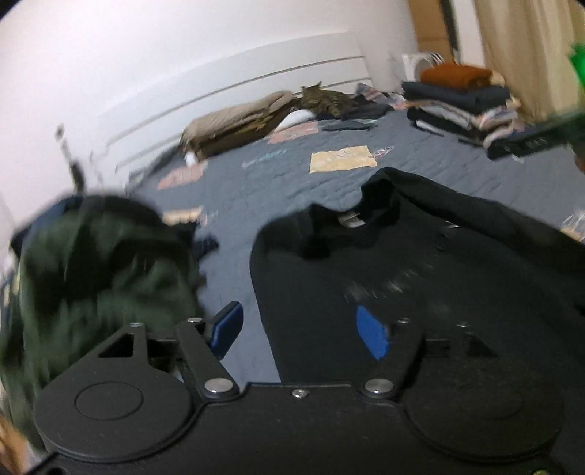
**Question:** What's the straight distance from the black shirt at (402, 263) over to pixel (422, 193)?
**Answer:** approx 125 mm

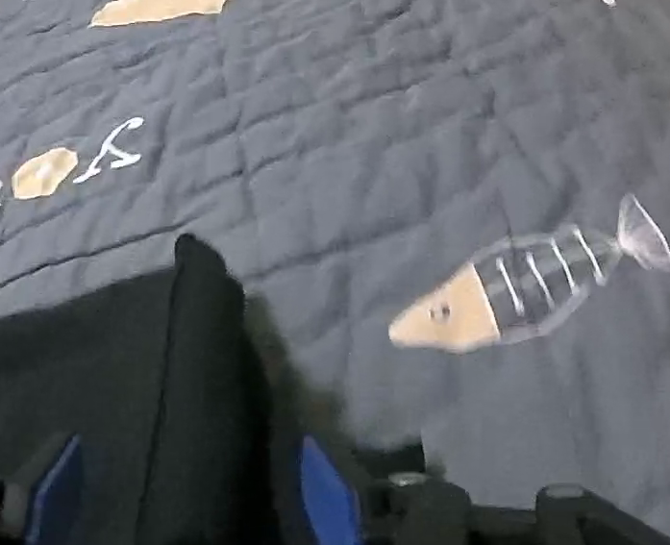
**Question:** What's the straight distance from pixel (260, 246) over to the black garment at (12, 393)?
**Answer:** approx 173 mm

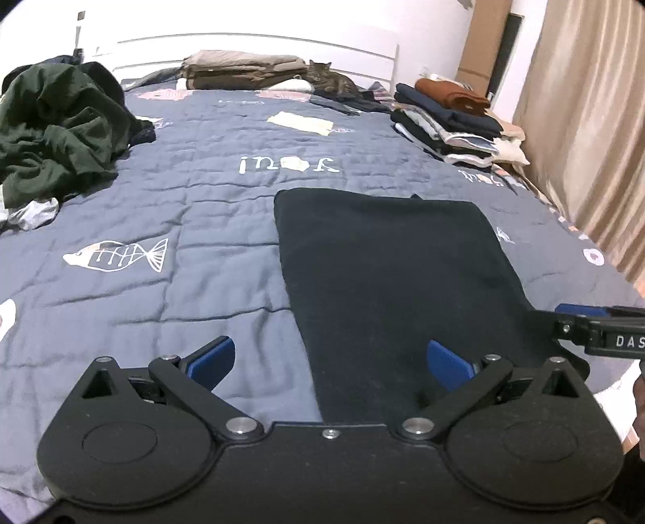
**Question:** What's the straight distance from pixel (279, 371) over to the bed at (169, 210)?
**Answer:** approx 280 mm

